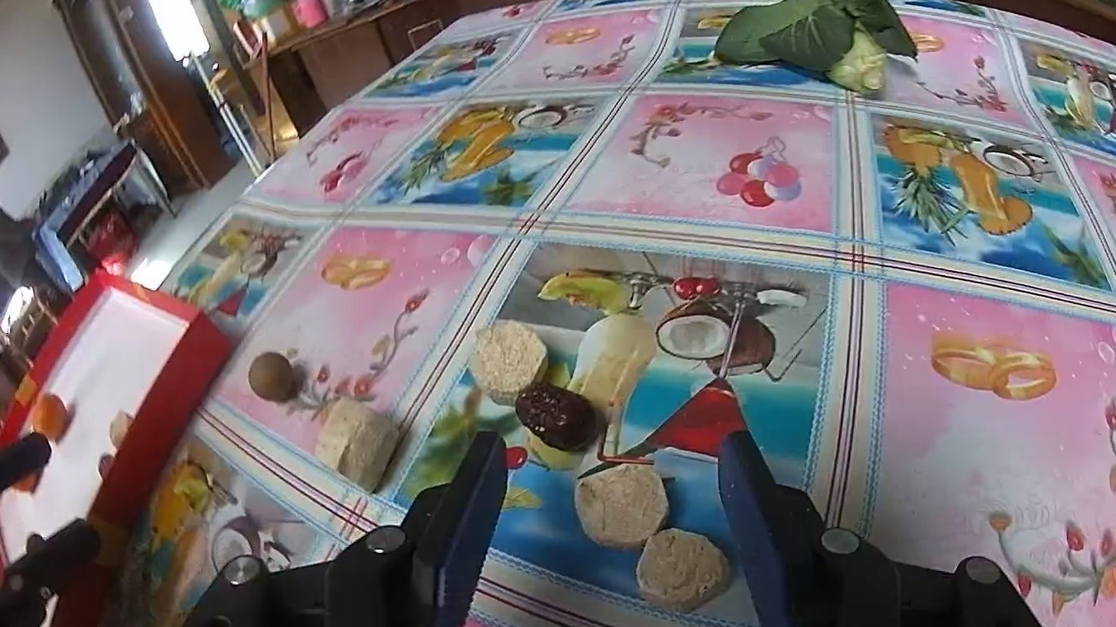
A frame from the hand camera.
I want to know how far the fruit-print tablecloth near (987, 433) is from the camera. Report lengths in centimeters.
around 12.4cm
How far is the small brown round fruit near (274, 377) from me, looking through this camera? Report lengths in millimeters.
around 182mm
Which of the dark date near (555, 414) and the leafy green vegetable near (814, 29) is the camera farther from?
the leafy green vegetable
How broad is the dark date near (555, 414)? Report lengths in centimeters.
around 1.8cm
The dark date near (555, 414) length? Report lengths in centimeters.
around 2.7cm
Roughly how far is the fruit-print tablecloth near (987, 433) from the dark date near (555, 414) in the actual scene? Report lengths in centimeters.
around 13.7cm
